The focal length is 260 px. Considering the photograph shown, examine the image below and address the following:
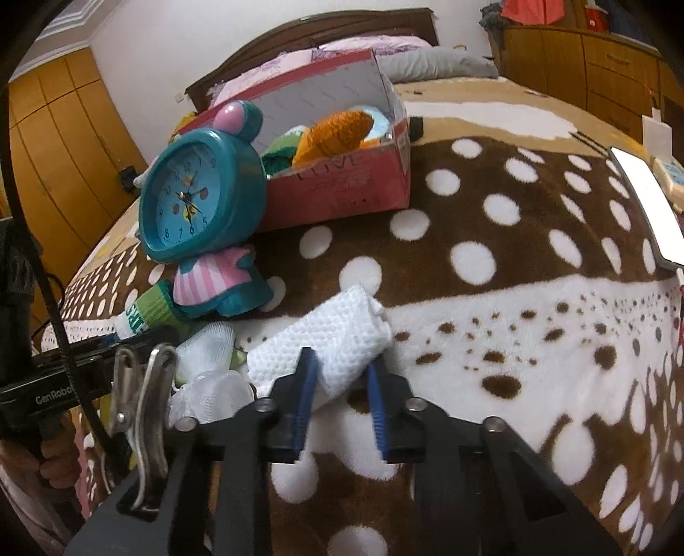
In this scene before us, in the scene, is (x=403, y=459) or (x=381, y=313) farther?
(x=381, y=313)

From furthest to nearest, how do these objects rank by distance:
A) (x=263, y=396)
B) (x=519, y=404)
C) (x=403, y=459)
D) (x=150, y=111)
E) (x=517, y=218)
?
(x=150, y=111) → (x=517, y=218) → (x=263, y=396) → (x=519, y=404) → (x=403, y=459)

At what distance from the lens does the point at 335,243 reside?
0.174m

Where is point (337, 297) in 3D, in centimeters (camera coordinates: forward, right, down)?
(13.3, -0.2, 0.5)

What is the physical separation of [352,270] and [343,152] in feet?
0.234

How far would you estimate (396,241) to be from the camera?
0.158 meters

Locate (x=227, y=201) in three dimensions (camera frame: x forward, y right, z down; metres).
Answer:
(0.124, -0.060, -0.045)

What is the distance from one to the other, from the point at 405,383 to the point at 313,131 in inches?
5.49

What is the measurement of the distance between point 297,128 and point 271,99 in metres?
0.063

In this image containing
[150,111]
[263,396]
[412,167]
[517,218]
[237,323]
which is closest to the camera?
[263,396]

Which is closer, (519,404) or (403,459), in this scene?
(403,459)

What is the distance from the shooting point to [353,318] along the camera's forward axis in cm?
12.0

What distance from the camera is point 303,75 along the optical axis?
209 millimetres

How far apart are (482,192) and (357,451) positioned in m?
0.174

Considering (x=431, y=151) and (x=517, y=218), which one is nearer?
(x=517, y=218)

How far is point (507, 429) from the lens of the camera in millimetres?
62

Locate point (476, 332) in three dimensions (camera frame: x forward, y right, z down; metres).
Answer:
(0.111, 0.063, 0.021)

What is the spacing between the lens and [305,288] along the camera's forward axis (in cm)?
16.4

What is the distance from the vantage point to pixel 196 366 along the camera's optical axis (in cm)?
12.7

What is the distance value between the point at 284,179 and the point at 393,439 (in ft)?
0.499

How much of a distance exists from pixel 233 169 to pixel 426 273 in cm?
11.8

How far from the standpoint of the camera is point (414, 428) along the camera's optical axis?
0.071 m

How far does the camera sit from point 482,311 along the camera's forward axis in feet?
0.380
